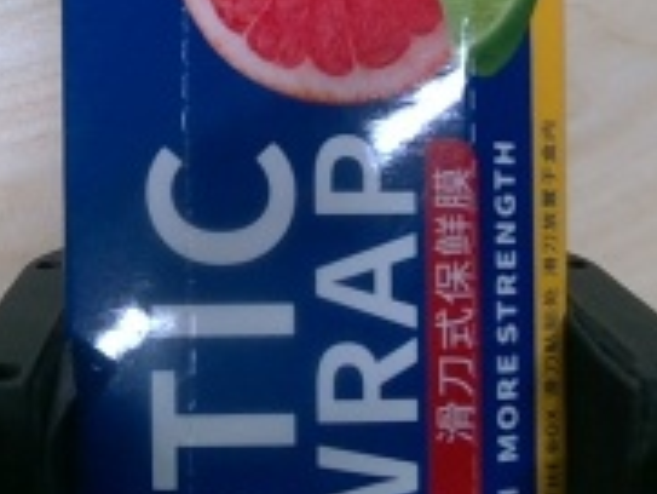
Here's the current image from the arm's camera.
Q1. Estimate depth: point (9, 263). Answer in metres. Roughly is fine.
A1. 0.15 m

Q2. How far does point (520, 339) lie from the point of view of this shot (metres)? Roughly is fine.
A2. 0.09 m

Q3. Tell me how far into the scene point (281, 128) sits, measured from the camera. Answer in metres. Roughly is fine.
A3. 0.08 m

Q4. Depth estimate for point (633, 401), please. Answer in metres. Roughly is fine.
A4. 0.08 m

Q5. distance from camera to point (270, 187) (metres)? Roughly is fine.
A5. 0.08 m

